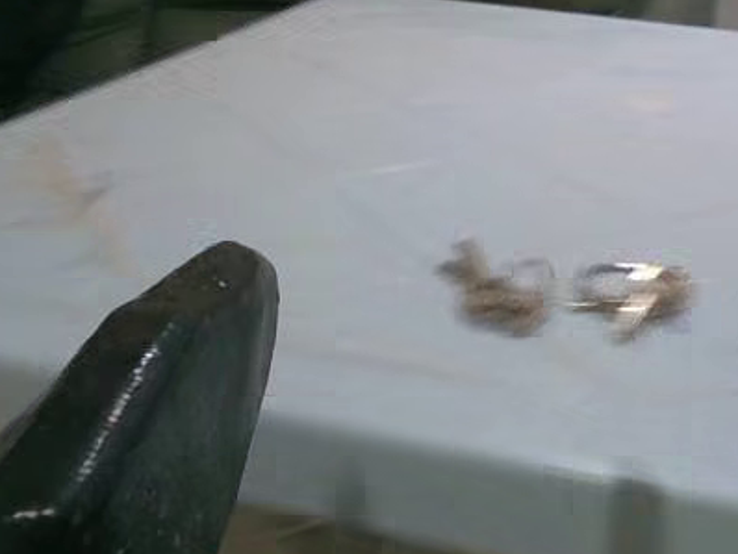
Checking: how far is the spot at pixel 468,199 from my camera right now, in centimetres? Roughly 38.0 cm from the viewpoint.
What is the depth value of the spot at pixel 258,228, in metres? Its depth is about 0.347 m.
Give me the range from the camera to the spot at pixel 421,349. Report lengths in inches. That's 10.4 in.
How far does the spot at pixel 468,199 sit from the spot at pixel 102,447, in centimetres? They're about 32.9 cm apart.
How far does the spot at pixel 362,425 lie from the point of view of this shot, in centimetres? About 22.9 cm.
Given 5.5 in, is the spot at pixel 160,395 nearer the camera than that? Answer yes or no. Yes
